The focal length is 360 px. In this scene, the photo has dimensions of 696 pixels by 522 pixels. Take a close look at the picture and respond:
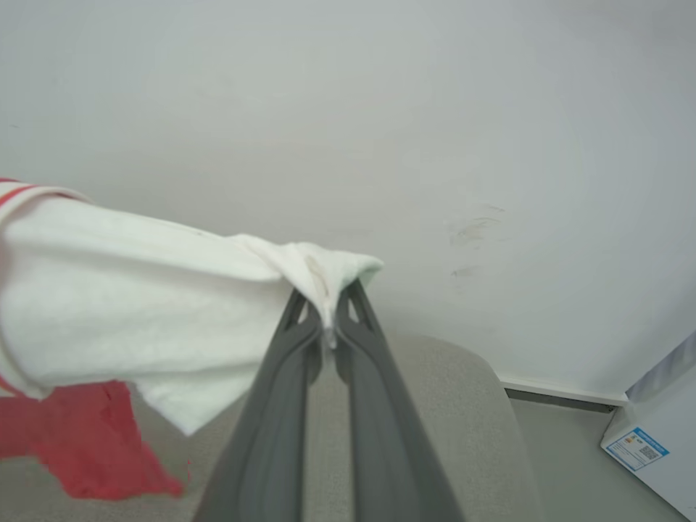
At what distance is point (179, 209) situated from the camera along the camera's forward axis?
2.105ft

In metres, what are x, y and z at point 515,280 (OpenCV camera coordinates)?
(0.318, 0.036, 0.691)

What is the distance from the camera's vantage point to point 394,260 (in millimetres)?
680

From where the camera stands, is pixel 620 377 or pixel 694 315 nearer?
pixel 694 315

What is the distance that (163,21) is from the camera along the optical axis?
46.7 centimetres

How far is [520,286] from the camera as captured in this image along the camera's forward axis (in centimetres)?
69.9

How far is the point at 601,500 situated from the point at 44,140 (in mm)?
1258

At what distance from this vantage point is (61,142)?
57.6cm

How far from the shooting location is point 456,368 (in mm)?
538

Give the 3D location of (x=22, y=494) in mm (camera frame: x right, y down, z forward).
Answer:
(-315, 227, 307)

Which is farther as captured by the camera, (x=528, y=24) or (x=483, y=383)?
(x=483, y=383)

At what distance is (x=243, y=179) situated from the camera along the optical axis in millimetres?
601

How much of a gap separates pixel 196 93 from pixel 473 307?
25.19 inches

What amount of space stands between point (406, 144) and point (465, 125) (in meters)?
0.09

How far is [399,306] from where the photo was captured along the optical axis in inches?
29.50

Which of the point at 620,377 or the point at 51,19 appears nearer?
the point at 51,19

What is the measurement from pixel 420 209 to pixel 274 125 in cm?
27.8
